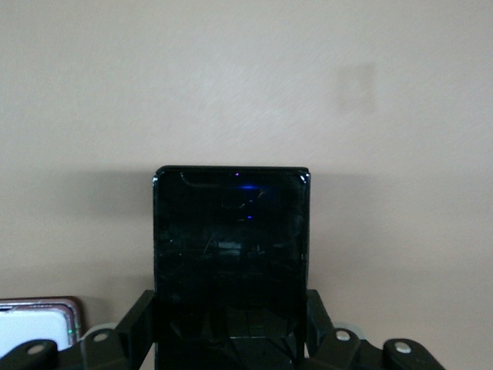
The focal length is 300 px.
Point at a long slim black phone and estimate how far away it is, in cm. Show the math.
Pixel: (232, 223)
Edges: (154, 267), (306, 267)
Size in the image = 306 - 154 = 152 px
Real size: about 6.7 cm
Distance = focal length * real size / size in the image = 300 * 6.7 / 152 = 13.2 cm
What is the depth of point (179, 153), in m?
0.182
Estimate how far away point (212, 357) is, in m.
0.132
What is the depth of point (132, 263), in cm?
19.1
